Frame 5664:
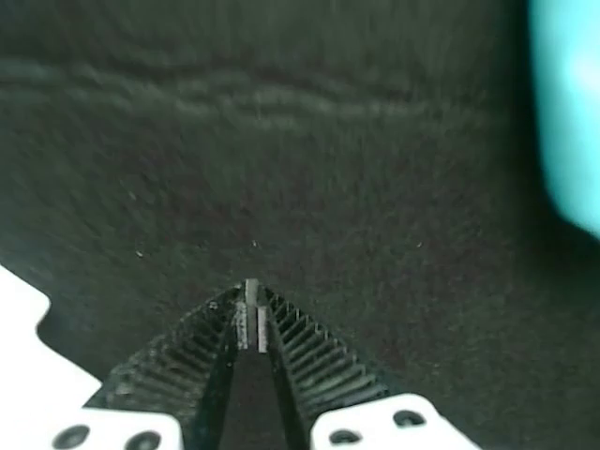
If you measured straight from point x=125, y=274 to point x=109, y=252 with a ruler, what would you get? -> It comes to 0.9 cm.
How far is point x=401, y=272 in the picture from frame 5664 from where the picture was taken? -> About 15.8 cm from the camera.
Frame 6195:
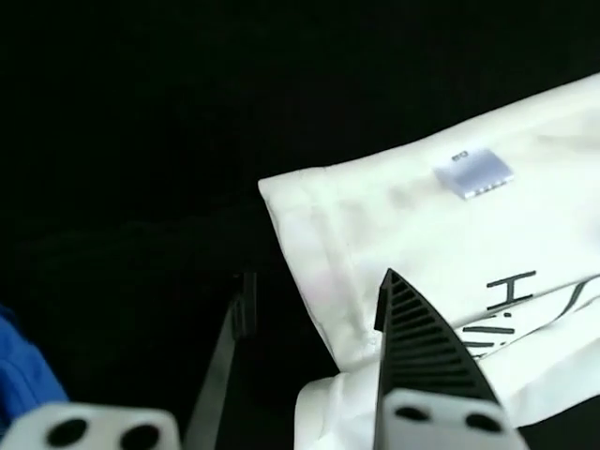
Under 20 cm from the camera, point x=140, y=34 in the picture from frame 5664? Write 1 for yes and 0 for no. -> 1
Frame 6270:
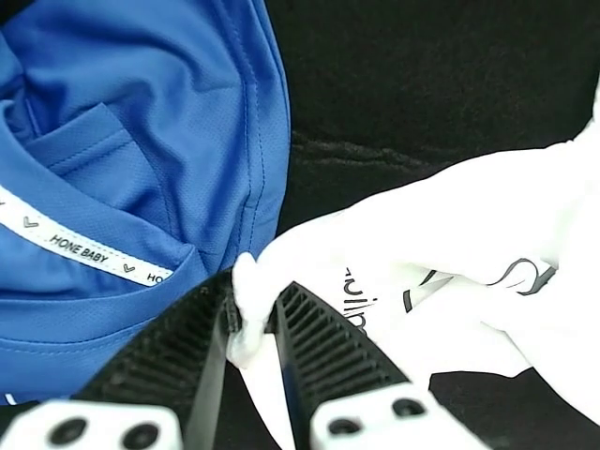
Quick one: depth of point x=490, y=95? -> Depth: 18.1 cm.
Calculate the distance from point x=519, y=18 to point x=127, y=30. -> approx 15.5 cm
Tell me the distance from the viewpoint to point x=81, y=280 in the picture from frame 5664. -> It's about 15.4 cm away.
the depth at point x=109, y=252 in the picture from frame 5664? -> 15.3 cm from the camera.
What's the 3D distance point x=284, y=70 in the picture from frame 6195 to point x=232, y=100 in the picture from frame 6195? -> I'd say 2.2 cm.
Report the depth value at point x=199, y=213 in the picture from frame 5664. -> Around 15.0 cm.
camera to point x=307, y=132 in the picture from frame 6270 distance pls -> Looks like 19.0 cm.
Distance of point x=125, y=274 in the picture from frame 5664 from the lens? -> Depth: 15.3 cm.
